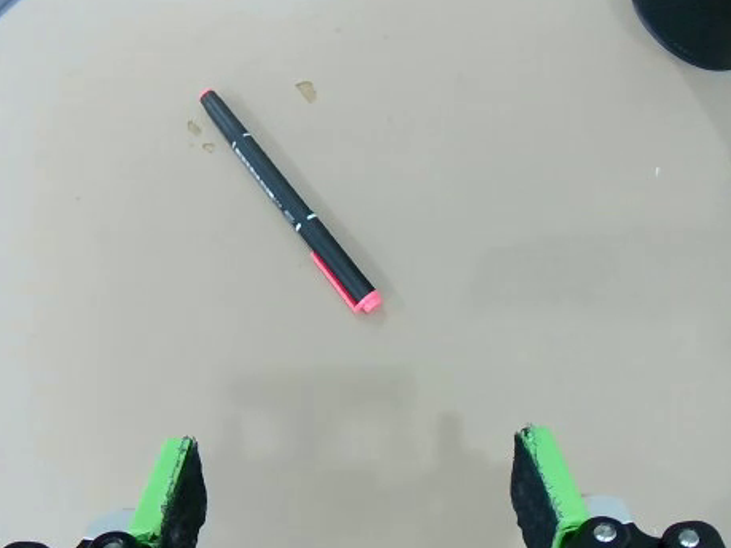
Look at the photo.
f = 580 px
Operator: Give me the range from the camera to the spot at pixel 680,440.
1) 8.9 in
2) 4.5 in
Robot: 1) 8.9 in
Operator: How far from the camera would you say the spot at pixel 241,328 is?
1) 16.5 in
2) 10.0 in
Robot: 2) 10.0 in
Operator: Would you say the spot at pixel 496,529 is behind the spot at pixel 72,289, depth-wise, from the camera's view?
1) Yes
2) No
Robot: 2) No
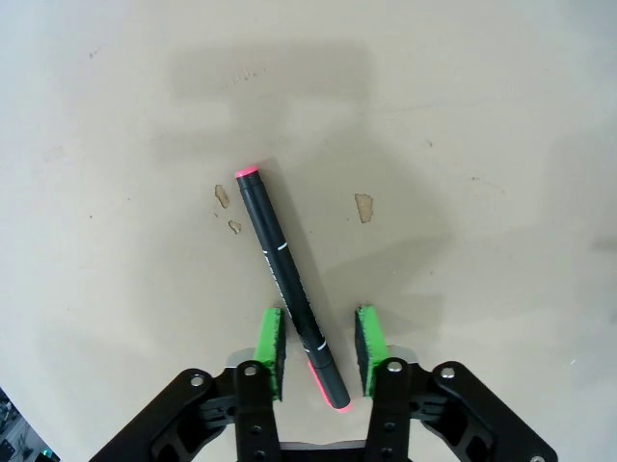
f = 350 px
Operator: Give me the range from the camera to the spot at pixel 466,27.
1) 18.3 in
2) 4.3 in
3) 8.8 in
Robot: 2) 4.3 in
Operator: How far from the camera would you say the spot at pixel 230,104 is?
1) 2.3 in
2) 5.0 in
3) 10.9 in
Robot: 2) 5.0 in
